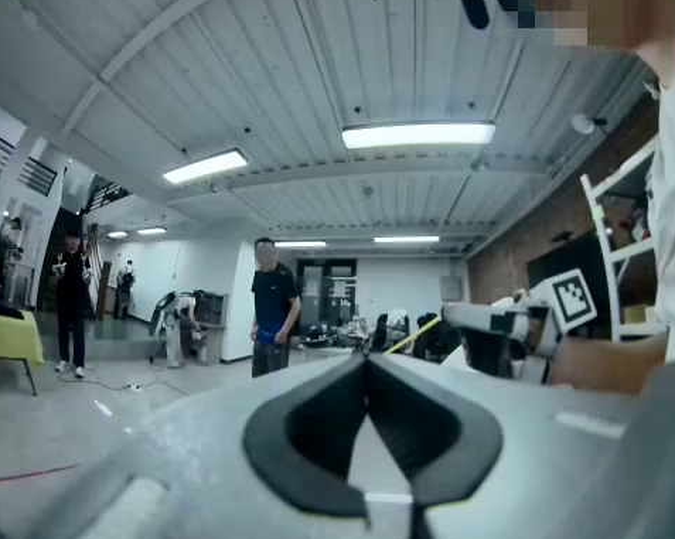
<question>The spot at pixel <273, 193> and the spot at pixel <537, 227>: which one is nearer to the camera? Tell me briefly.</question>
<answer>Closer: the spot at pixel <537, 227></answer>
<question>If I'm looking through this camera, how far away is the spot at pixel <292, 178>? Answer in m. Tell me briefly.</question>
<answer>Close to 2.58m.</answer>
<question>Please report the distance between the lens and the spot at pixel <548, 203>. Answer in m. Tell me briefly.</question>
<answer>Approximately 1.96m.</answer>
